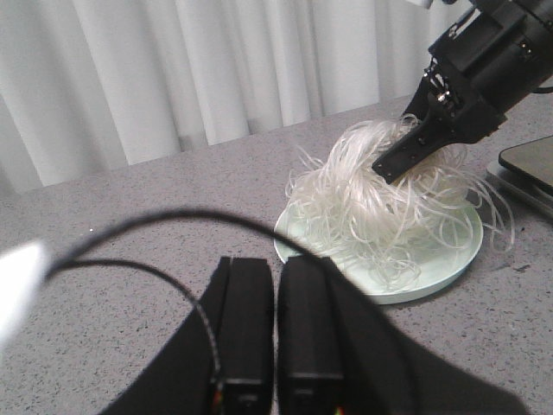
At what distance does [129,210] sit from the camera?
55.7 centimetres

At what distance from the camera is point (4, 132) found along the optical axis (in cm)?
65.2

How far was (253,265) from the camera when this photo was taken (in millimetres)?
106

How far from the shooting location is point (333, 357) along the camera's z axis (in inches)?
3.12

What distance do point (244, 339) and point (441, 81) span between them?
26.3 centimetres

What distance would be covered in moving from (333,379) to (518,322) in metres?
0.28

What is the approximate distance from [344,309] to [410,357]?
17mm

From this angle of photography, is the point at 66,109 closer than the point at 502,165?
No

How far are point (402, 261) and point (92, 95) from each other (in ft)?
1.79

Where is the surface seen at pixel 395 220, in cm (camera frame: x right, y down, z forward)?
(9.3, 2.6, 33.6)

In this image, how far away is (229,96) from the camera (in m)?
0.69

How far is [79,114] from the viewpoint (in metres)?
0.68

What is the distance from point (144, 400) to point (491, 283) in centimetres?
33.9

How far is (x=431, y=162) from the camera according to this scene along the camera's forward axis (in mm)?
340

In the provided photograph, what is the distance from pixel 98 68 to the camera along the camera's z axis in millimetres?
612

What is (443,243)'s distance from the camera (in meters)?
0.35

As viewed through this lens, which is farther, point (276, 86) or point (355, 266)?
point (276, 86)

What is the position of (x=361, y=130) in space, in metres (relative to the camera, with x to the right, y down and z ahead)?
(0.070, -0.048, 0.354)

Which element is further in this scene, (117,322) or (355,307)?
(117,322)

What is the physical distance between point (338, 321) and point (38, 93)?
0.67m

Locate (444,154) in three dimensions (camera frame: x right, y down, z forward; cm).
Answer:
(13.3, -2.7, 33.9)

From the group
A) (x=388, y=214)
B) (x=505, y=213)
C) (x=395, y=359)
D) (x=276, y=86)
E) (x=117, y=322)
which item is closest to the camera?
(x=395, y=359)

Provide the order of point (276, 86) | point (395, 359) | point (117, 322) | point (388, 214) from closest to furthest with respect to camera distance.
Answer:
1. point (395, 359)
2. point (388, 214)
3. point (117, 322)
4. point (276, 86)
